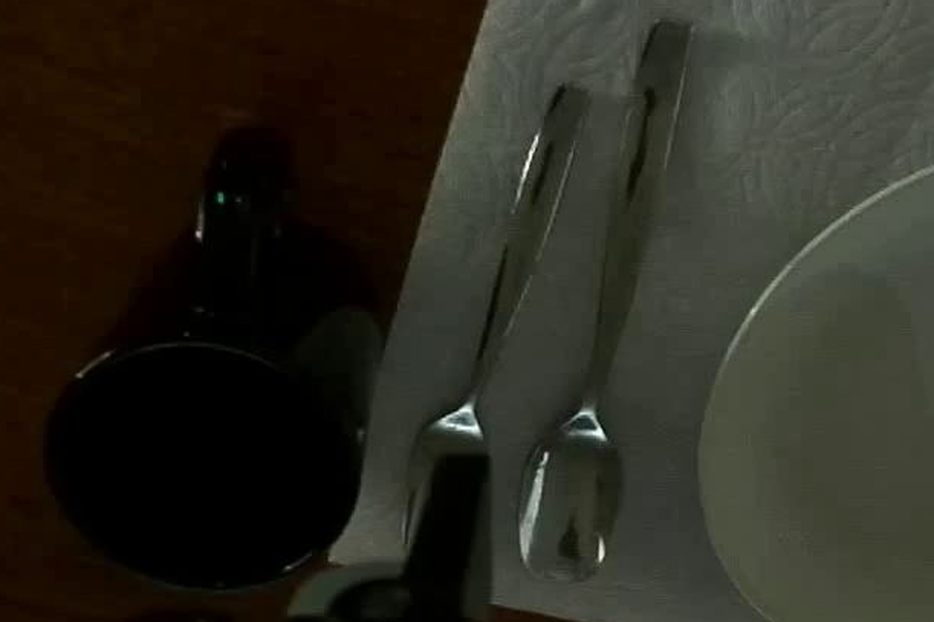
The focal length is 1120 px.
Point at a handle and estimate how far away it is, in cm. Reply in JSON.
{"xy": [245, 179], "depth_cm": 30.0}
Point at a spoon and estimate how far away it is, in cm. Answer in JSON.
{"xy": [572, 485], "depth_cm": 41.3}
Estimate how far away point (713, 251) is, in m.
0.380
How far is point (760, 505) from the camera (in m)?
0.408
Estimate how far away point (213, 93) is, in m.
0.346
